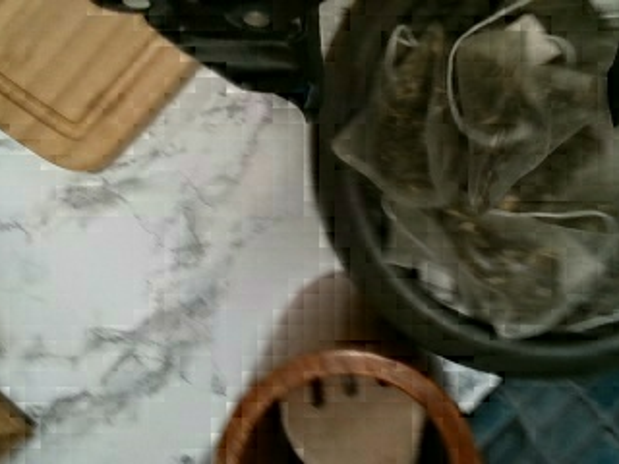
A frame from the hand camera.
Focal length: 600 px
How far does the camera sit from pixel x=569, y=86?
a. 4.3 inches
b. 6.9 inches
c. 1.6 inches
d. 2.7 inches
b. 6.9 inches
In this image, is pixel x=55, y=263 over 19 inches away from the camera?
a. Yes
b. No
b. No
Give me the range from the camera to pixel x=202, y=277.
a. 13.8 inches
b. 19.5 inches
a. 13.8 inches
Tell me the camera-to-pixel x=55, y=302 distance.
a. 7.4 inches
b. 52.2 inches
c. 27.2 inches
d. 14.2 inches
d. 14.2 inches
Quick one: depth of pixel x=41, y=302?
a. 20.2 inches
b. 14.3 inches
b. 14.3 inches
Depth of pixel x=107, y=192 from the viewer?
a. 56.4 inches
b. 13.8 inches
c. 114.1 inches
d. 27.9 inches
b. 13.8 inches
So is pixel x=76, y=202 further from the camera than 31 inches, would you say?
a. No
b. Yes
a. No
